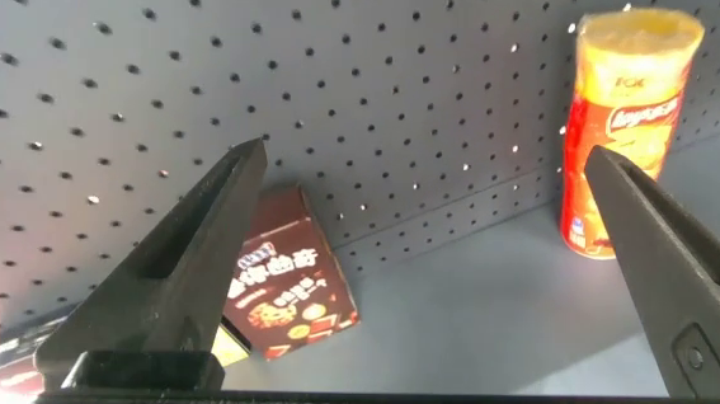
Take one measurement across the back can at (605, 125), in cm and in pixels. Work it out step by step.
Real size ≈ 7.9 cm
Opposite edges: (569, 115), (668, 144)
Size in pixels = √((668 - 569)² + (144 - 115)²) = 103 px
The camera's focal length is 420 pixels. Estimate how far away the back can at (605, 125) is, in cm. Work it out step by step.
Depth = focal length · real size / size in pixels = 420 · 7.9 / 103 = 32.2 cm
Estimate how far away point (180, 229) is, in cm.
9.1
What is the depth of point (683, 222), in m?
0.095
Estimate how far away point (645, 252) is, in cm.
9.9
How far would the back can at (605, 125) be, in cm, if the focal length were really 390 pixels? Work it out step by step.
Depth = focal length · real size / size in pixels = 390 · 7.9 / 103 = 29.9 cm
